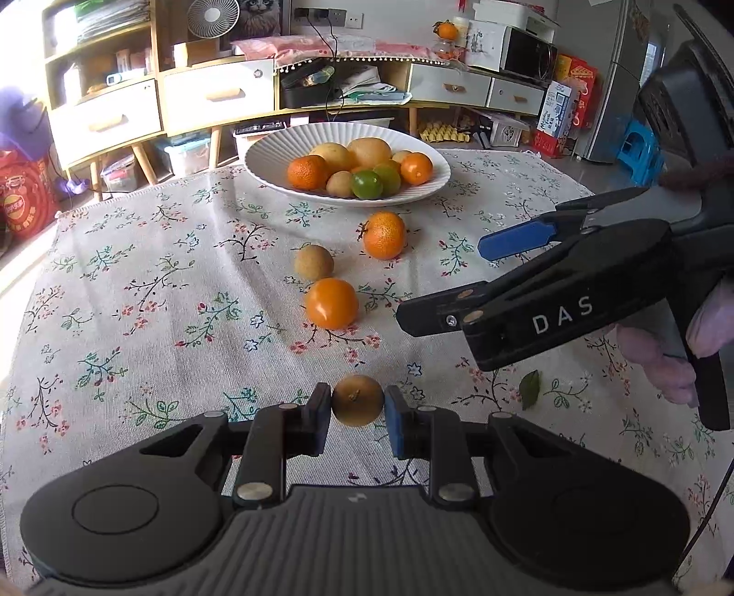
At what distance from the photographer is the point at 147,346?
185 millimetres

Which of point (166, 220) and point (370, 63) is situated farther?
point (370, 63)

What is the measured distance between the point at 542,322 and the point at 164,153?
1287 millimetres

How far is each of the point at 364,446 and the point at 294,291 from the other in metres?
0.118

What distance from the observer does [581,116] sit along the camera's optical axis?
1385 mm

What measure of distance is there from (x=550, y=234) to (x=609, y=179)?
87.13 inches

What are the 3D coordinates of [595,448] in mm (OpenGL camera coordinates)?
(147, -83, -160)

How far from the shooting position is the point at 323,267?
0.235m

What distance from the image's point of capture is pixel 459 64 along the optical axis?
3.773 ft

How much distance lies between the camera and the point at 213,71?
788 mm

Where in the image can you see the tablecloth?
(138,321)

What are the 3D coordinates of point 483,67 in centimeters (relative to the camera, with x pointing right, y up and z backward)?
(60.7, 117.4, -123.4)

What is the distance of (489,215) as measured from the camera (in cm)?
33.8

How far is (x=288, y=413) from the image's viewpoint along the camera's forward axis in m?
0.102

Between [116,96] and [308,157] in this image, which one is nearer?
[308,157]

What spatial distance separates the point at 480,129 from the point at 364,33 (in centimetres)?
74.0

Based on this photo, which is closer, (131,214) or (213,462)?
(213,462)

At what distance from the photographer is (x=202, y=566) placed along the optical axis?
0.038 meters
